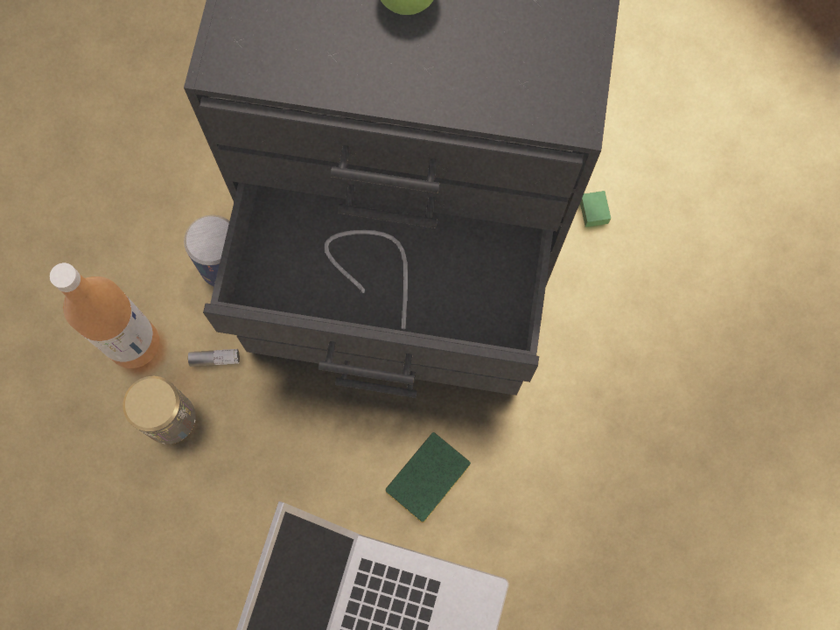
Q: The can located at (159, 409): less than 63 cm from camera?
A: No
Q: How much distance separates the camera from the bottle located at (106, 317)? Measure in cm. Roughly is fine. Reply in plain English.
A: 124 cm, roughly.
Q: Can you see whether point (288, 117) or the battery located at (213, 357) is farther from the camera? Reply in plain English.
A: The battery located at (213, 357), by depth.
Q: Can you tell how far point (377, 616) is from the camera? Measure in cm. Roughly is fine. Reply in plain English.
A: Roughly 132 cm.
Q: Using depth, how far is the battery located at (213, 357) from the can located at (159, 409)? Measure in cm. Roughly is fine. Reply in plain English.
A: Roughly 14 cm in a straight line.
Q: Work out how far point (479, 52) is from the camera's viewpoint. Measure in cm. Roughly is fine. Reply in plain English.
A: 101 cm, roughly.
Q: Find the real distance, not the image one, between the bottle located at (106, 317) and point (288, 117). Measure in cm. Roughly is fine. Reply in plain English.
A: Roughly 40 cm.
